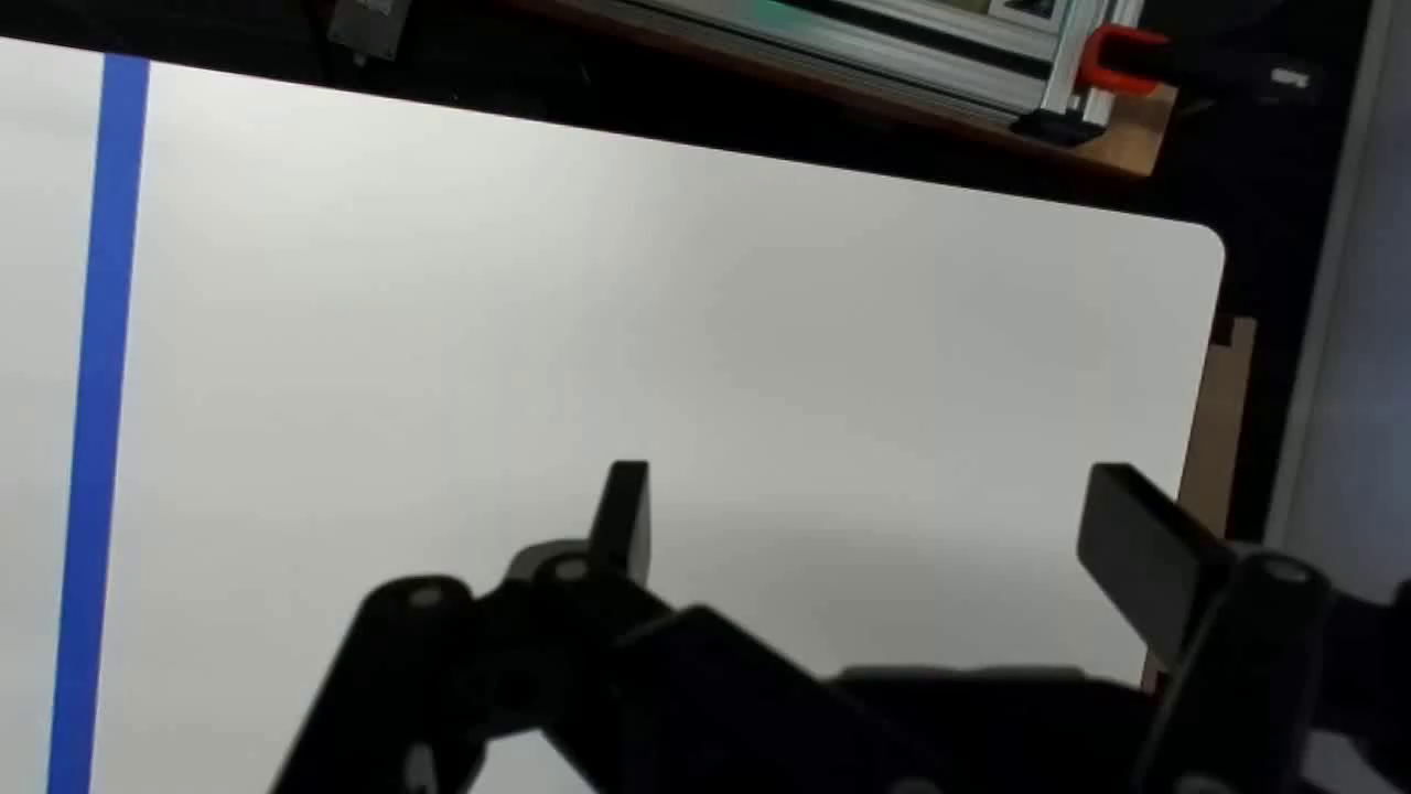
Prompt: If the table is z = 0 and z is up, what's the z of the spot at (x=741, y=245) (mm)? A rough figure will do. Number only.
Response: 0

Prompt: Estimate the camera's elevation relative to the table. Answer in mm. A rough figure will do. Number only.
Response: 459

